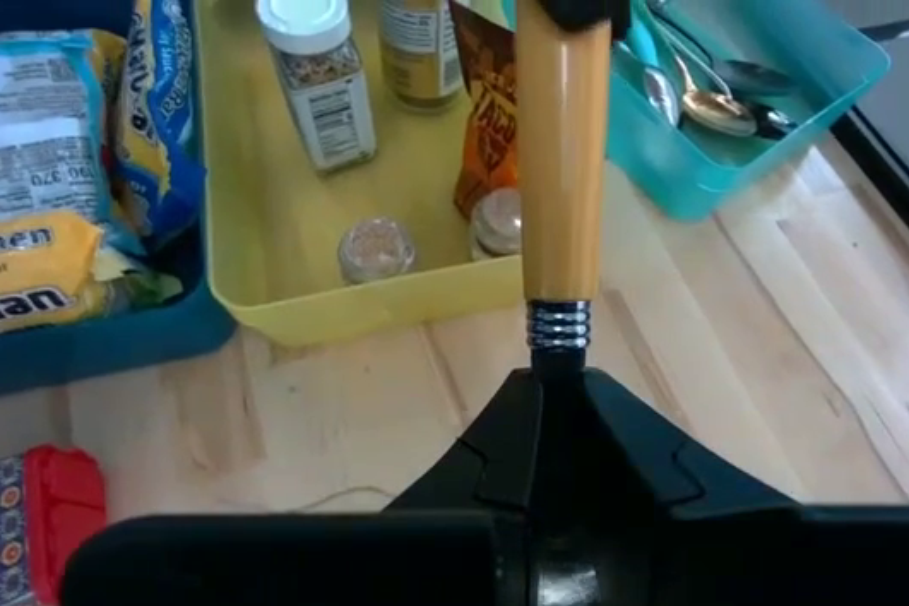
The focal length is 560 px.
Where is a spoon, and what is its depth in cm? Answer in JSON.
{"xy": [712, 110], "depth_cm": 40.9}
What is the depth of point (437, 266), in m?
0.342
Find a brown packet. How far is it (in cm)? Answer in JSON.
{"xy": [485, 40], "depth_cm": 27.7}
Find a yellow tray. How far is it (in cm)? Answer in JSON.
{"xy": [283, 211], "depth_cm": 35.0}
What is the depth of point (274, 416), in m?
0.293
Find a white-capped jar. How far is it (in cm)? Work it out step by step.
Location: (343, 113)
Endpoints: (283, 88), (361, 65)
Span in pixels = sqrt((361 - 283)^2 + (88 - 65)^2) = 81 px
Physical span ≈ 4.4 cm
Depth = focal length * physical span / span in pixels = 560 * 4.4 / 81 = 30.4 cm
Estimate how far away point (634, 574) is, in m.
0.073
